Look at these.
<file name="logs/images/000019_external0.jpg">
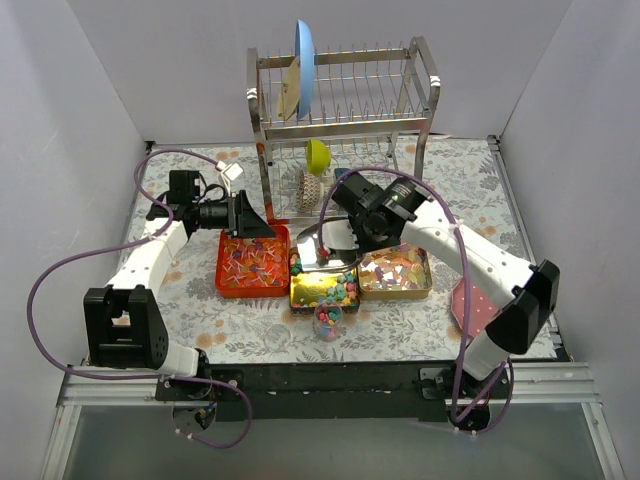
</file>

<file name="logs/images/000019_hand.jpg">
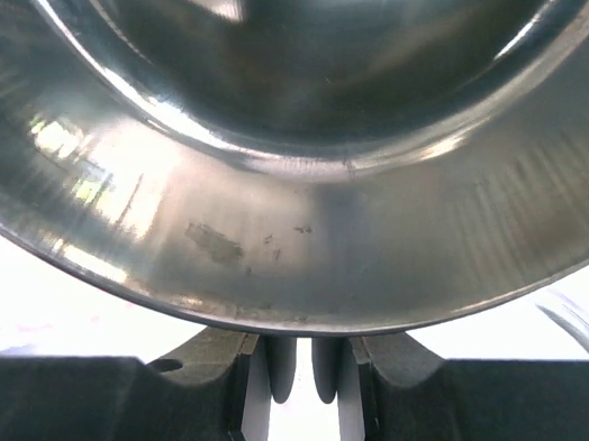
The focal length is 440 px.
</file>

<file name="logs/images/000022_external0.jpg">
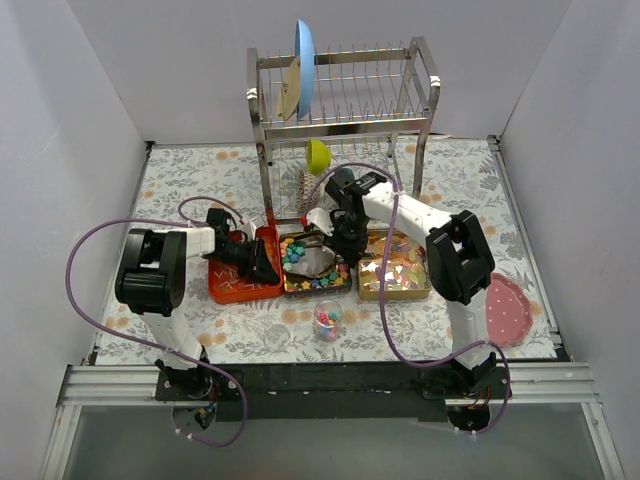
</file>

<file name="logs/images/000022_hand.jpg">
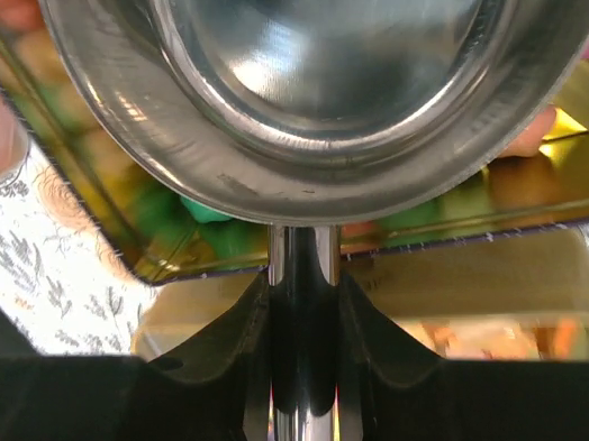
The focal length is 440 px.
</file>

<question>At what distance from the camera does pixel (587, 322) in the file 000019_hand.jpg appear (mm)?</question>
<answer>294 mm</answer>
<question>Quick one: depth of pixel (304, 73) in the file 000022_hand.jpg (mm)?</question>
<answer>130 mm</answer>
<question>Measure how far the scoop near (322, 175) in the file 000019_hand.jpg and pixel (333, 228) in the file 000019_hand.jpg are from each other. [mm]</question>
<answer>11 mm</answer>
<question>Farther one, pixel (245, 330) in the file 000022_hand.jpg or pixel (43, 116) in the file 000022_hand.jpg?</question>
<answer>pixel (43, 116) in the file 000022_hand.jpg</answer>
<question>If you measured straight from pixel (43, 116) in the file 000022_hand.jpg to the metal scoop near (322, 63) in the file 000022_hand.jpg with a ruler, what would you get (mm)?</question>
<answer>84 mm</answer>
